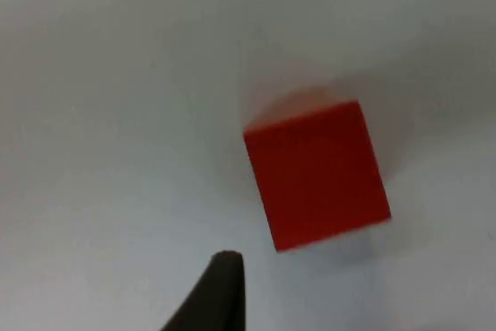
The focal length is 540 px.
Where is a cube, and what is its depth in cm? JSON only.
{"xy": [316, 176], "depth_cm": 20.4}
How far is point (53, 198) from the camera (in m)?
0.252
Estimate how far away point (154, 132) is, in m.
0.254
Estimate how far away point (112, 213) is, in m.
0.253
